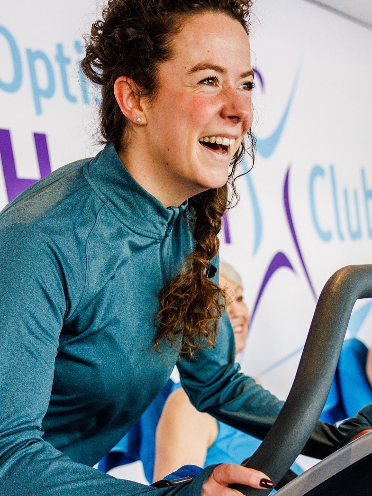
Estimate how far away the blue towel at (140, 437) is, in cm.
247.9
